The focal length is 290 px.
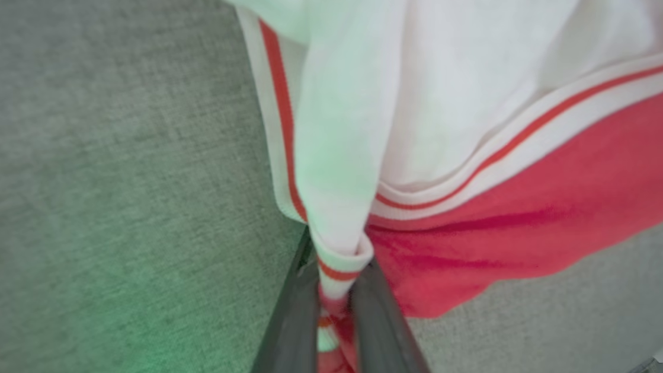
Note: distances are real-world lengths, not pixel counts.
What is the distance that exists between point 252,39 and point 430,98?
0.051 meters

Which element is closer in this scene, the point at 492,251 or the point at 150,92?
the point at 150,92

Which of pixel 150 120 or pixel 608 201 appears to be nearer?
pixel 150 120

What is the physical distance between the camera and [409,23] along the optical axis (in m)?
0.072

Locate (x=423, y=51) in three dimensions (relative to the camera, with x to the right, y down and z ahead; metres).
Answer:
(0.025, -0.036, 0.076)

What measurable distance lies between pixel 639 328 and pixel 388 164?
17.5 cm

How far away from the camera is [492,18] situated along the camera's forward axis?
0.081m

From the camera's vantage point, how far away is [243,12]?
2.91 inches

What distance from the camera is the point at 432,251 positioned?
0.326 ft

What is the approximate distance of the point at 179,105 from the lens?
82 millimetres

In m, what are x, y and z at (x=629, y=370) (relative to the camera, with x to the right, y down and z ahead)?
(0.173, 0.108, 0.157)

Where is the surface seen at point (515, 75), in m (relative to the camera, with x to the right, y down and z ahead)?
(0.058, -0.035, 0.089)

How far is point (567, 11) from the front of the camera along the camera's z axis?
0.282 feet

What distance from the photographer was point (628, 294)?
0.130 meters

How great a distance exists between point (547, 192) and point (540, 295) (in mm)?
47

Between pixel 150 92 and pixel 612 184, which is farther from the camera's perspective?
pixel 612 184

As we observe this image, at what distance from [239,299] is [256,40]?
0.262 ft

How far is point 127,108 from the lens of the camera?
0.078 meters

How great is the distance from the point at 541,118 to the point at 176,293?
13.5 cm

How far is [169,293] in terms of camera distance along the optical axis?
94mm
